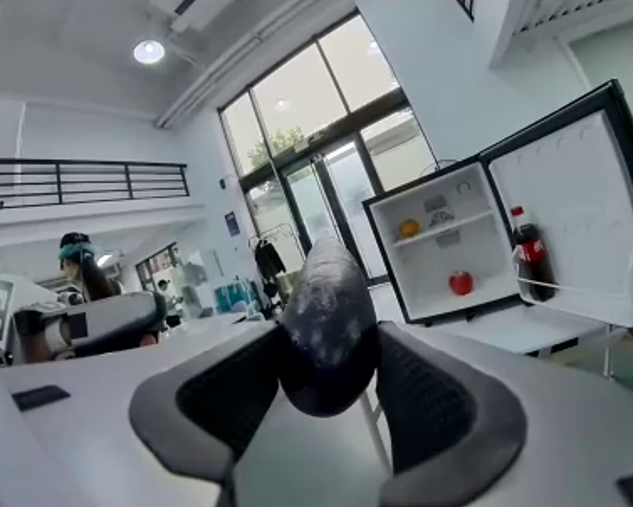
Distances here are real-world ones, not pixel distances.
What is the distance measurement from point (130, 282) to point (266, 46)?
6.50 metres

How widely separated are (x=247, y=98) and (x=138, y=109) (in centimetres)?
228.4

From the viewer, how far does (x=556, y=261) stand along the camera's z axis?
448 millimetres

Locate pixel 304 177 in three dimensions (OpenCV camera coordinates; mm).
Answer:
(-213, -1315, 4247)

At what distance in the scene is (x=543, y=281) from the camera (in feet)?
1.58

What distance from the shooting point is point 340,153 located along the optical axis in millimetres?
3843

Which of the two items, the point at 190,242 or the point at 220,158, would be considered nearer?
the point at 220,158

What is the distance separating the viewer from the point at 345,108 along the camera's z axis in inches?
139.41

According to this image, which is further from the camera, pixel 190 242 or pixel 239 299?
pixel 190 242

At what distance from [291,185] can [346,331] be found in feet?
14.80

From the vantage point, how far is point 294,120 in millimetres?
4008

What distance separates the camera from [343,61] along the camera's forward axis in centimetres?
335.1

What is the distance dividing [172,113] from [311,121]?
10.365ft

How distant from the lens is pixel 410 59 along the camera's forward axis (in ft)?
8.92

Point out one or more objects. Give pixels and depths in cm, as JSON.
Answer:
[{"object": "eggplant", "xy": [324, 324], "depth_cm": 10.6}]

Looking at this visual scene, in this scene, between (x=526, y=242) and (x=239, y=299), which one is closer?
(x=526, y=242)

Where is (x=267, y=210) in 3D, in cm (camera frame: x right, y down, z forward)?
(-93.2, -79.3, 472.6)

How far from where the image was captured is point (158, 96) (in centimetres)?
429.8
